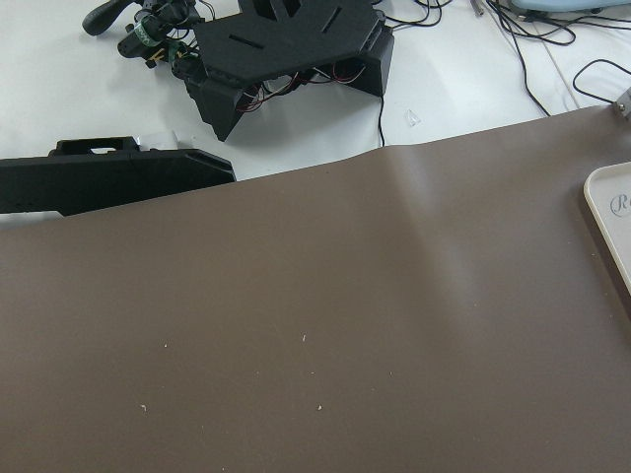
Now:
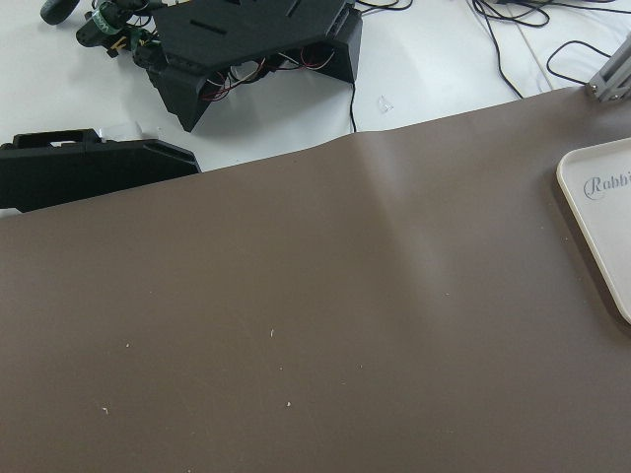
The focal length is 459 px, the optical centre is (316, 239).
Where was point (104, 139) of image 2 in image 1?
[143, 147]
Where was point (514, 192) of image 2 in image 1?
[541, 207]
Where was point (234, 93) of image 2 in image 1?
[266, 104]
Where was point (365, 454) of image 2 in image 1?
[393, 459]
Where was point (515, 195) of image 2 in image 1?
[542, 210]
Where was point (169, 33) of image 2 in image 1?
[209, 46]
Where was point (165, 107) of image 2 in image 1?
[200, 117]
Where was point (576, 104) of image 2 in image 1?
[603, 123]
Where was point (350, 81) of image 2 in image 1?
[379, 95]
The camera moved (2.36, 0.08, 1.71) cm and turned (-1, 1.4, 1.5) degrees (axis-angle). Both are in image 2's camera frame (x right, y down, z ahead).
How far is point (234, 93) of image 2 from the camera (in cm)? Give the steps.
Match in image 1: (266, 104)
Lens distortion: small
Without the rotation = (266, 104) rotated by (1, -1.4, -1.5) degrees = (251, 96)
Disparity in x = 251 - 234 = 17 px
Pixels from centre = 251 - 316 = -65 px
Depth = (focal length * move right - pixels from centre * move ahead) / disparity = (459 * 2.36 - (-65) * 1.71) / 17 = (1083.24 - (-111.15)) / 17 = 1194.39 / 17 = 70.3 cm
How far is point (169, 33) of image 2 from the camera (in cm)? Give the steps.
Match in image 1: (209, 46)
Lens distortion: small
Without the rotation = (209, 46) rotated by (1, -1.4, -1.5) degrees = (191, 38)
Disparity in x = 191 - 169 = 22 px
Pixels from centre = 191 - 316 = -125 px
Depth = (focal length * move right - pixels from centre * move ahead) / disparity = (459 * 2.36 - (-125) * 1.71) / 22 = (1083.24 - (-213.75)) / 22 = 1296.99 / 22 = 59.0 cm
